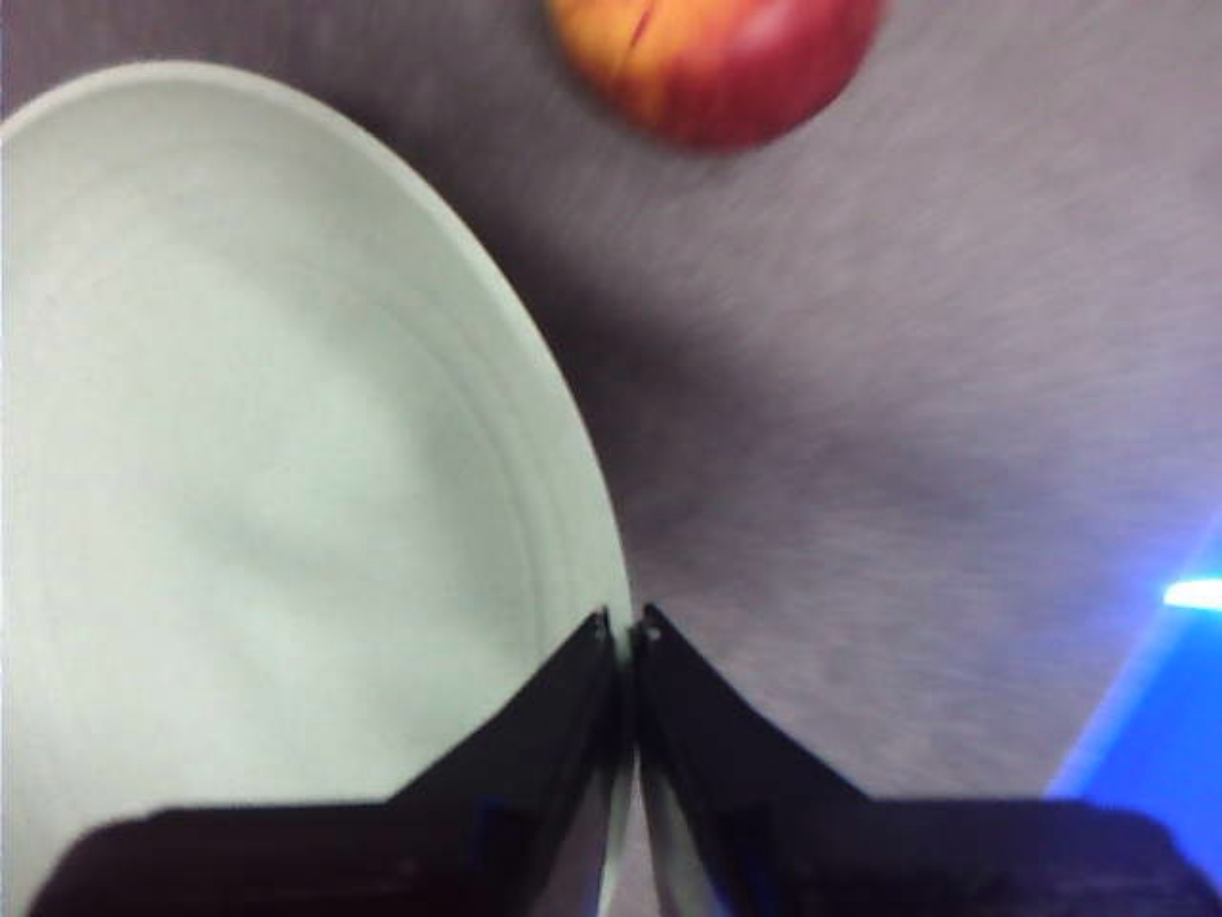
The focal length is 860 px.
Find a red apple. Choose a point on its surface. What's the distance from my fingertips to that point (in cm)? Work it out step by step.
Where the fingertips would meet: pixel (625, 635), depth ≈ 13.3 cm
Red apple: pixel (715, 60), depth ≈ 16.7 cm
Ahead = object depth - fingertip depth = 16.7 - 13.3 = 3.4 cm
Right of the fingertips ≈ 1.7 cm
Down from the fingertips ≈ -10.4 cm
Straight-line distance = sqrt(ahead^2 + right^2 + down^2) = sqrt(3.4^2 + 1.7^2 + (-10.4)^2) = 11.1 cm
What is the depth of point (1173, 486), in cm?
19.2
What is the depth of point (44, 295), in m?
0.186
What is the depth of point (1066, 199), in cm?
19.6
